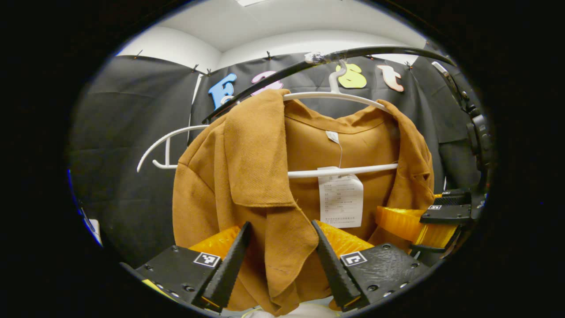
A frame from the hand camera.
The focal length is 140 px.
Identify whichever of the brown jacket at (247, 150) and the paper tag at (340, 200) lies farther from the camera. The paper tag.
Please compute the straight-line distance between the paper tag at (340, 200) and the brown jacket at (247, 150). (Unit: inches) 4.5in.
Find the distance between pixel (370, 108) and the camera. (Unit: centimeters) 14.6cm.
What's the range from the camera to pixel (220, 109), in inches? 12.5in.
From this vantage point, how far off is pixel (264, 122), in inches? 4.2in.
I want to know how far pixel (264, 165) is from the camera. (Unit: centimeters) 9.5cm.
